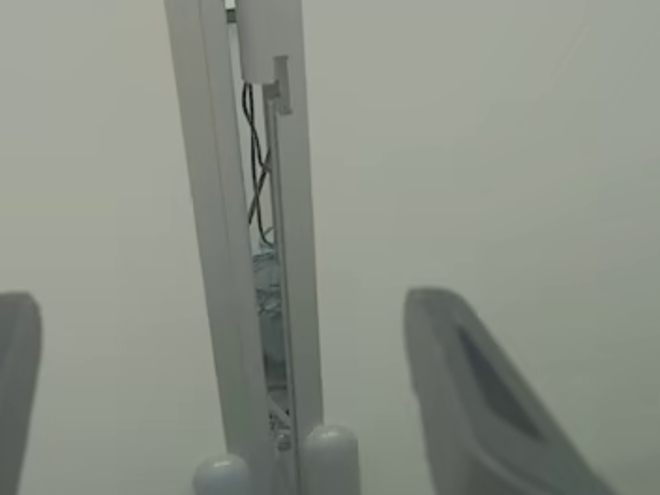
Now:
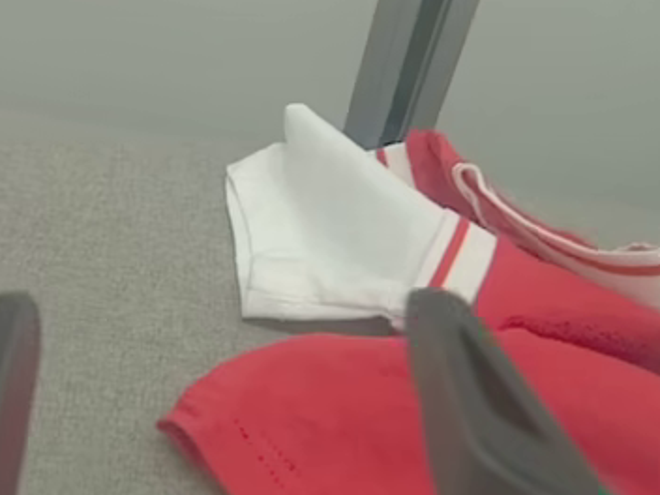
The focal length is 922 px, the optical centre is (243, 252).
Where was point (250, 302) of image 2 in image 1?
out of view
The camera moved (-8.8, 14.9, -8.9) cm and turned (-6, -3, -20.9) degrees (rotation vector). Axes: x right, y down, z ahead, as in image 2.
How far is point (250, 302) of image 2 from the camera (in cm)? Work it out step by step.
Match in image 1: out of view, so can't triangulate
Estimated depth ≈ 27.8 cm
